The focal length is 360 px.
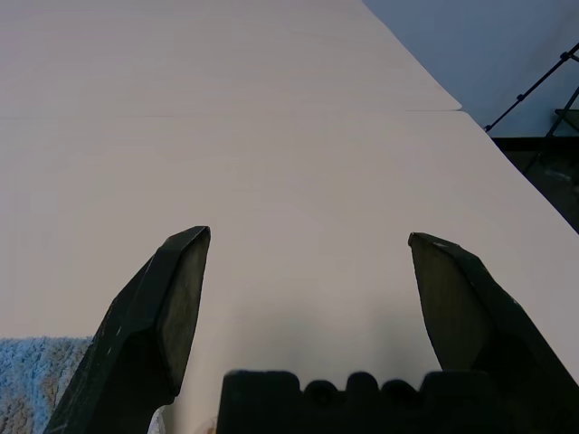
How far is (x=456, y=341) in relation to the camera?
90 mm

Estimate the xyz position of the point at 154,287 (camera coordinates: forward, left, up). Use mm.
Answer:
(86, 31, -17)

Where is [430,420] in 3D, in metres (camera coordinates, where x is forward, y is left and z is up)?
(0.055, -0.023, -0.032)

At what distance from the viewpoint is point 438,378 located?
0.061 m

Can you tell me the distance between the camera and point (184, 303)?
0.096 metres

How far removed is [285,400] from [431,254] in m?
0.070

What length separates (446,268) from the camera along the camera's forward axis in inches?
3.89

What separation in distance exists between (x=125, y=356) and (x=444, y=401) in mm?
60

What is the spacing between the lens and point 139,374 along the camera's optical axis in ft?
0.250

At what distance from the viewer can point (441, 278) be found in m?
0.101

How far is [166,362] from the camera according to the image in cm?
8.3

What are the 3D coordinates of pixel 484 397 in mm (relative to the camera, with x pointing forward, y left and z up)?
(57, -32, -29)

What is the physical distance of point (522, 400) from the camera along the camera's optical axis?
69mm

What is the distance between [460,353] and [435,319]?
1.5 centimetres

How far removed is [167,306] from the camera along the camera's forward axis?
83 millimetres

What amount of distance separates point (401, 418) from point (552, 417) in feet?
0.103

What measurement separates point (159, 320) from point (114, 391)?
0.63 inches

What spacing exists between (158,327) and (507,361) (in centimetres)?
7.5
